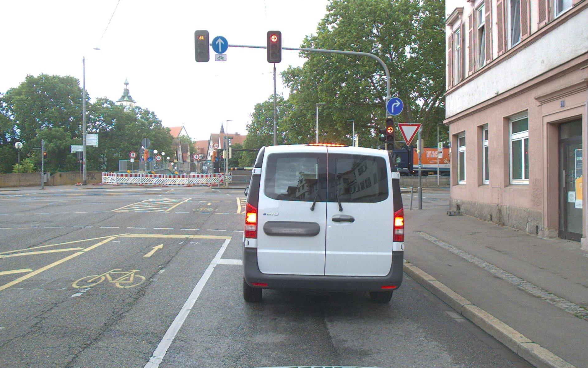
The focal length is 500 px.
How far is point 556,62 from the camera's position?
1106cm

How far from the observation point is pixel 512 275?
25.7ft

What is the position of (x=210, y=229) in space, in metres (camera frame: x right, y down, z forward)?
(-2.24, 1.15, 13.40)

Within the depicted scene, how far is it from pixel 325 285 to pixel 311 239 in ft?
1.61

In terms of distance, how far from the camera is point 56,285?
22.7ft

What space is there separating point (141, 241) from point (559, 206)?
9456mm

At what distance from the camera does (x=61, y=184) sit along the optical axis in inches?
1850

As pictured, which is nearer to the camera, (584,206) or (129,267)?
(129,267)

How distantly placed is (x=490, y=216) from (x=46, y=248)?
12052 mm

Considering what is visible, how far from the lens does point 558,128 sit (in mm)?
11316

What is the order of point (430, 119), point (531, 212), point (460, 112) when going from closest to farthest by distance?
point (531, 212) → point (460, 112) → point (430, 119)

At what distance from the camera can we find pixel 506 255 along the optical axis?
31.2ft

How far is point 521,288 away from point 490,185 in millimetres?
9026

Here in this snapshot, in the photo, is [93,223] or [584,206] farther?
[93,223]

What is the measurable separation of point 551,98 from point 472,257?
4359mm

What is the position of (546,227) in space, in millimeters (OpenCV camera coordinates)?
(5836, 951, 11527)

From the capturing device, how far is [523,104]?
12776 millimetres

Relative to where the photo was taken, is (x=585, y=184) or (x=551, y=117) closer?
(x=585, y=184)

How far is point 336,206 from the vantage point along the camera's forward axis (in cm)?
543

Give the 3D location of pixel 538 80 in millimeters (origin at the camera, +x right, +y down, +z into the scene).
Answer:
(5736, -2311, 11677)

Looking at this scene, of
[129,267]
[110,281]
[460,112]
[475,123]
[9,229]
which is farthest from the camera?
[460,112]

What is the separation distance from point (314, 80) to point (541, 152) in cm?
3224

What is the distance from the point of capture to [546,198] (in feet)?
37.8
